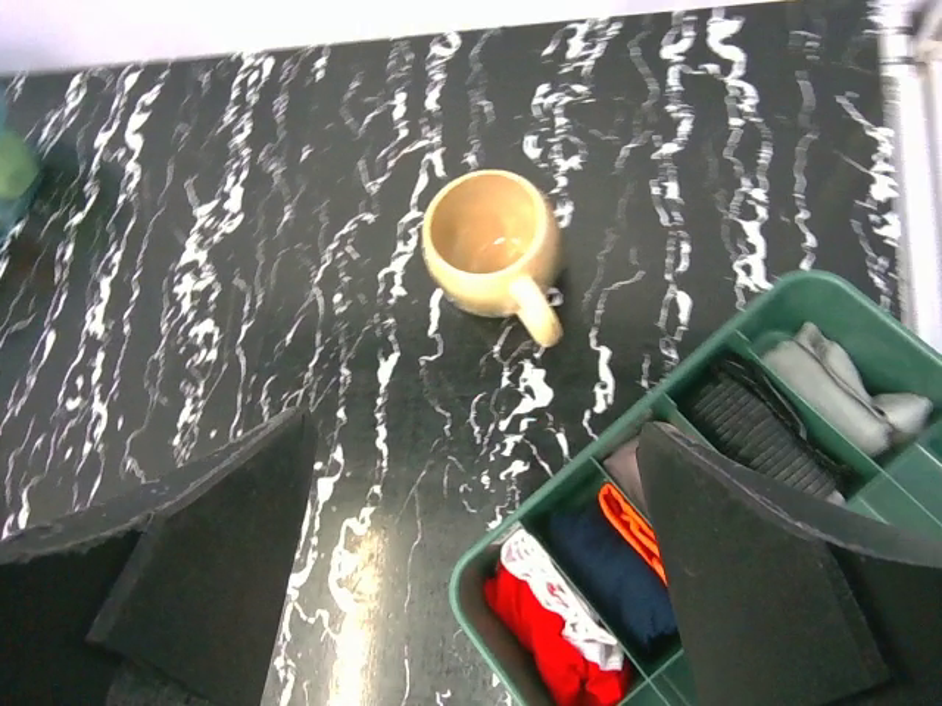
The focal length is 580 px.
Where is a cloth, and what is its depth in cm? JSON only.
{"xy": [613, 577], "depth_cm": 35.2}
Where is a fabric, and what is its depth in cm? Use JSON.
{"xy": [810, 361], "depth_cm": 36.8}
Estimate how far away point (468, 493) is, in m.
0.443
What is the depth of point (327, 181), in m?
0.552
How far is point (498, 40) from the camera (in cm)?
55.3
